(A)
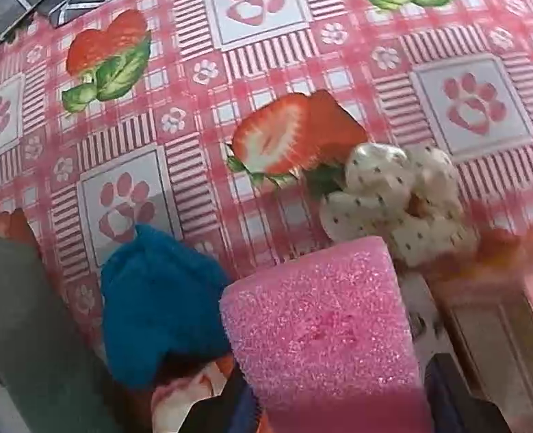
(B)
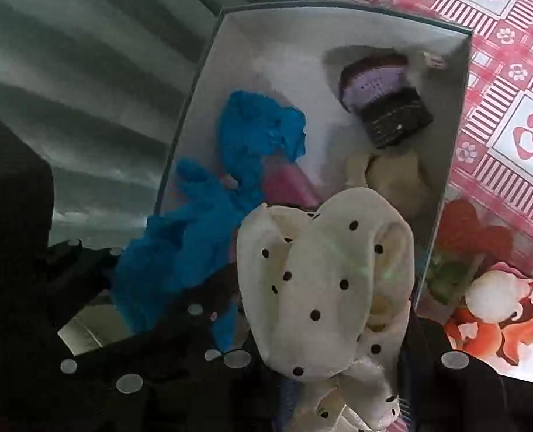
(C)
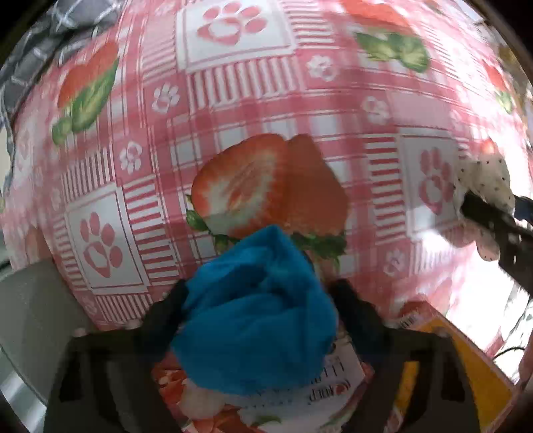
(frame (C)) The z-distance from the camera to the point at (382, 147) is 3 inches.
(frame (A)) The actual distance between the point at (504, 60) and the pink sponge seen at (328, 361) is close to 10 inches.
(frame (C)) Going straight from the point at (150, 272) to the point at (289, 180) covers 3 inches.
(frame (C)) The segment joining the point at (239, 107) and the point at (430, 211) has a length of 4 inches.
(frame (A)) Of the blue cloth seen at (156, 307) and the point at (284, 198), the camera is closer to the blue cloth seen at (156, 307).
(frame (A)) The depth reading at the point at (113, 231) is 11 inches.
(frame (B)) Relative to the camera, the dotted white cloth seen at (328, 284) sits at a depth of 3 inches.
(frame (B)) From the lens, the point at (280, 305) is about 3 inches away.
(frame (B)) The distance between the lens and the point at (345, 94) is 11 inches.
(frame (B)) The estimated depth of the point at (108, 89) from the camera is 25 inches.
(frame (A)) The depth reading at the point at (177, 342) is 8 inches.
